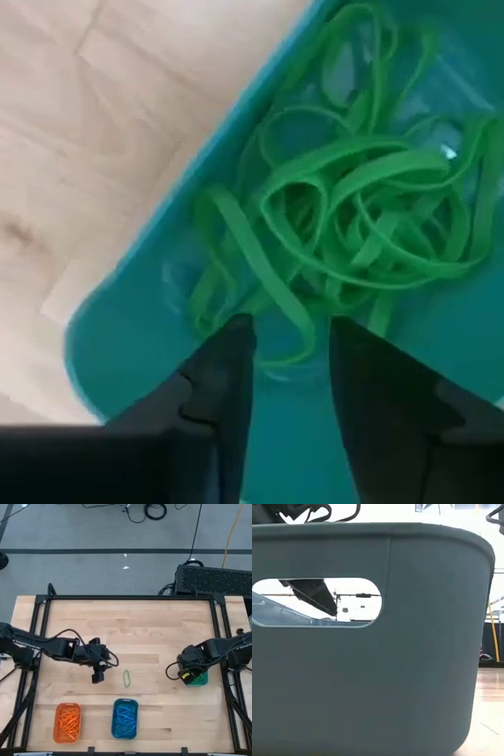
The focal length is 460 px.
Is the distance from the camera to point (213, 304) greater than the distance to point (349, 182)? Answer in JSON.
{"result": true}
please estimate depth for point (293, 420)
I need it in cm. Answer in JSON.
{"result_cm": 16.3}
Tell me how far into the scene point (199, 94) sits, measured from the camera. I need it in cm. Answer in JSON.
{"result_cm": 15.1}
In terms of distance from the camera, does point (332, 50) exceed point (470, 417)? Answer in JSON.
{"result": true}
Estimate the distance between the camera and point (207, 259). I need it in cm. Answer in JSON.
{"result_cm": 16.7}
